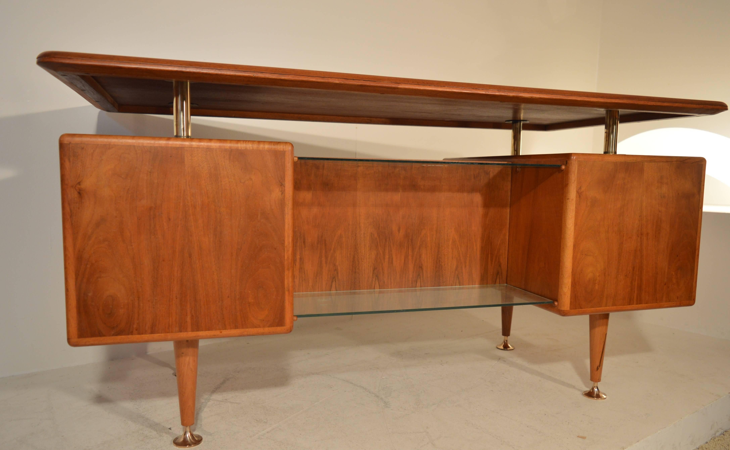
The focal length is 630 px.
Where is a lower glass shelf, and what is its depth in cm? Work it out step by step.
Location: (410, 299)
Edges: (294, 304), (548, 299)
Span in pixels = √((548 - 294)² + (304 - 299)²) = 254 px
True span ≈ 64.5 cm
Depth = focal length × true span / span in pixels = 630 × 64.5 / 254 = 160.0 cm
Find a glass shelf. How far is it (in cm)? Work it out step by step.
Location: (425, 163)
Edges: (298, 158), (558, 165)
Span in pixels = √((558 - 298)² + (165 - 158)²) = 260 px
True span ≈ 61.9 cm
Depth = focal length × true span / span in pixels = 630 × 61.9 / 260 = 150.0 cm
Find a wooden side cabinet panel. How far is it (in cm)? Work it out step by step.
Location: (176, 237)
Edges: (64, 235), (290, 239)
Span in pixels = √((290 - 64)² + (239 - 235)²) = 226 px
True span ≈ 44.7 cm
Depth = focal length × true span / span in pixels = 630 × 44.7 / 226 = 124.6 cm
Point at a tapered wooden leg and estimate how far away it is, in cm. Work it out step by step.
Location: (597, 352)
Edges: (594, 399), (599, 314)
Span in pixels = √((599 - 594)² + (399 - 314)²) = 85 px
True span ≈ 21.8 cm
Depth = focal length × true span / span in pixels = 630 × 21.8 / 85 = 161.6 cm
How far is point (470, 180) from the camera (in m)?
1.76
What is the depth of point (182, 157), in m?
1.23
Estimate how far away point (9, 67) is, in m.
1.70
